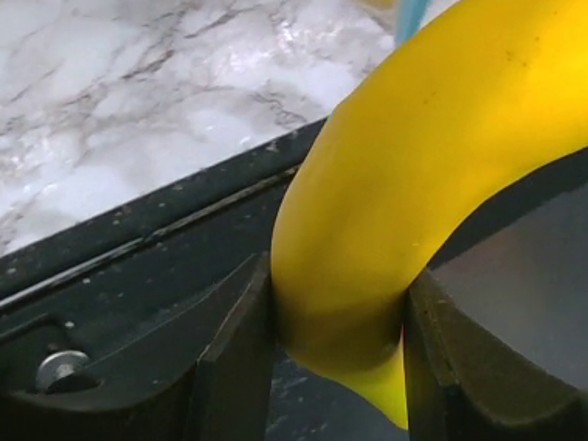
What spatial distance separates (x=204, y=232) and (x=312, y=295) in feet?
0.890

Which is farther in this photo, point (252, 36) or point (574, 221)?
point (574, 221)

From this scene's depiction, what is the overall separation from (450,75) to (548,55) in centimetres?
1.6

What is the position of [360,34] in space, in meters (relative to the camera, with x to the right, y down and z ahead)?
(0.043, -0.119, 0.384)

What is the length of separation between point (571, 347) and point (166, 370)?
23.71 inches

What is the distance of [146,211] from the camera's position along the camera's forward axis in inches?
14.62

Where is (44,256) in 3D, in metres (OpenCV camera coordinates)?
(-0.139, 0.020, 0.357)

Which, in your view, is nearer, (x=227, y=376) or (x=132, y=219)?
(x=227, y=376)

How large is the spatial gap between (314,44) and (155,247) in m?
0.158

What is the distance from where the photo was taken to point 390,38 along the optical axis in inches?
15.53

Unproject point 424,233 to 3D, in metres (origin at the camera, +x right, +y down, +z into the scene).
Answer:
(0.024, 0.002, 0.112)

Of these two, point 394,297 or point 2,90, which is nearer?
point 394,297

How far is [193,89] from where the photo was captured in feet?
1.165

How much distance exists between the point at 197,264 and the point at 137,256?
3.8 centimetres

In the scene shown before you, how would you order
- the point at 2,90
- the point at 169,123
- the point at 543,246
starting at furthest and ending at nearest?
1. the point at 543,246
2. the point at 169,123
3. the point at 2,90

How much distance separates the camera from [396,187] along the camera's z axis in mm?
105

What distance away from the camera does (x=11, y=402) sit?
0.144 ft

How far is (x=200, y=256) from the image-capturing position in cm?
39.5

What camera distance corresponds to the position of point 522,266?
0.522 meters

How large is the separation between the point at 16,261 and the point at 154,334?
284 mm

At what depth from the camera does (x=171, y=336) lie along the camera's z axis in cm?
9.7

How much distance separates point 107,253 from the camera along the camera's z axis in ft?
1.217

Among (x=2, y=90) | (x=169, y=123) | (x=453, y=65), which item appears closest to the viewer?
(x=453, y=65)
